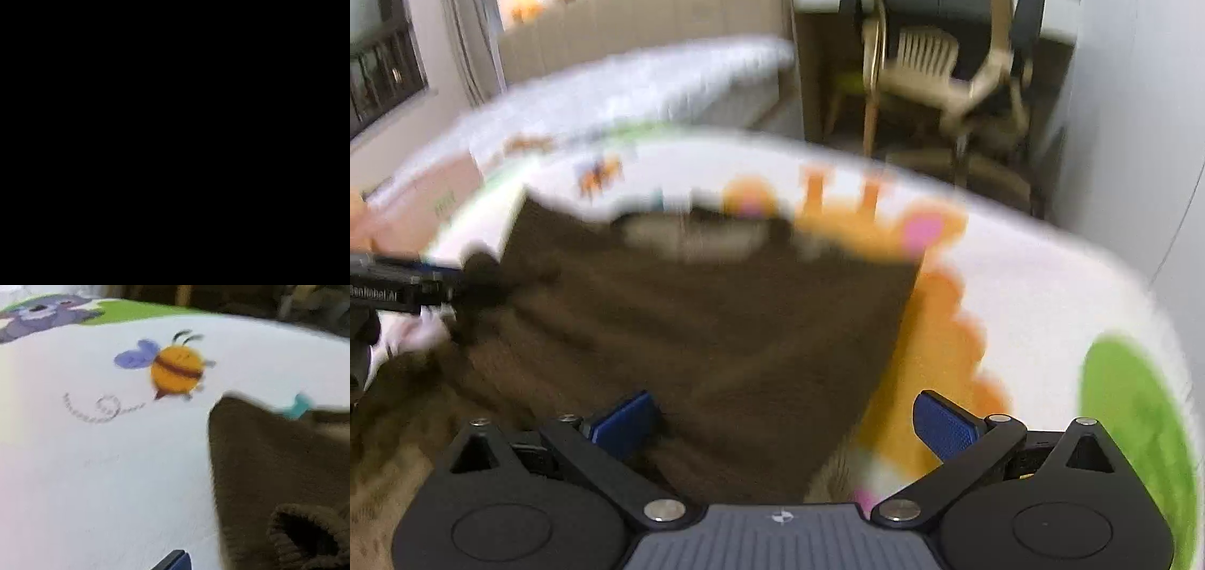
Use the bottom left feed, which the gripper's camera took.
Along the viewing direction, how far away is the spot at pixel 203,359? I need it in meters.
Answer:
Approximately 0.298 meters.
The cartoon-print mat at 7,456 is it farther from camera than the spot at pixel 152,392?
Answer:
No.
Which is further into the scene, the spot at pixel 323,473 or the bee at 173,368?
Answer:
The bee at 173,368.
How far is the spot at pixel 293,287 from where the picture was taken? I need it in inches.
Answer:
Approximately 38.7 inches.
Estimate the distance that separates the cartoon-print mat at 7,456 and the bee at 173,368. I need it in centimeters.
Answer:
Approximately 13.0 centimeters.
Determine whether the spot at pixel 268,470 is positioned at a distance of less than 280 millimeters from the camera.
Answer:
Yes.
